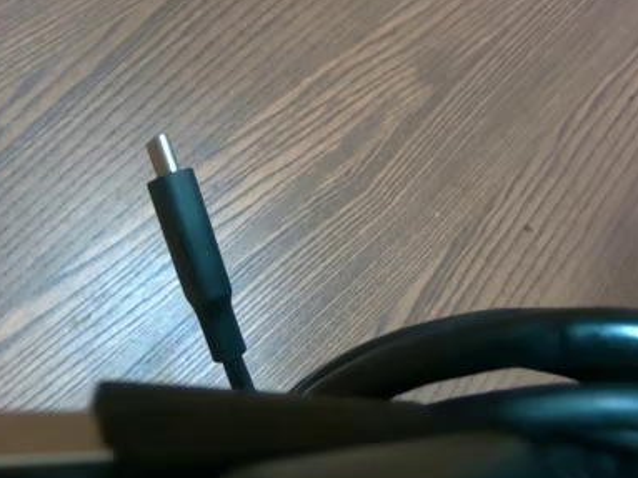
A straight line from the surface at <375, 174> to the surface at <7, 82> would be 26.2 centimeters long.
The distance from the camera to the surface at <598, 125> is 48.5 centimeters.
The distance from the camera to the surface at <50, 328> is 31.1 centimeters.
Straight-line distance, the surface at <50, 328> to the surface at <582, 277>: 38.3 centimeters.
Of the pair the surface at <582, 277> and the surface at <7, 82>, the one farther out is the surface at <582, 277>.
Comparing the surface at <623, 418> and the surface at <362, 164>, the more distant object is the surface at <362, 164>.
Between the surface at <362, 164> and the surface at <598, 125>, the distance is 22.5 centimeters.
